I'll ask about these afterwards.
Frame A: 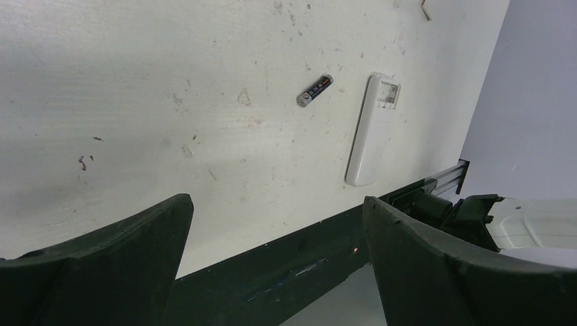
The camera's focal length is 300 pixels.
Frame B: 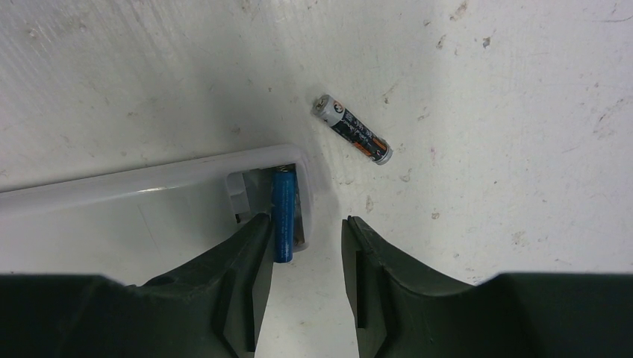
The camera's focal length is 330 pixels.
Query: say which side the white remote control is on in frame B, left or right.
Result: left
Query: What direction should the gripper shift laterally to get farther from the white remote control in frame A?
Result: left
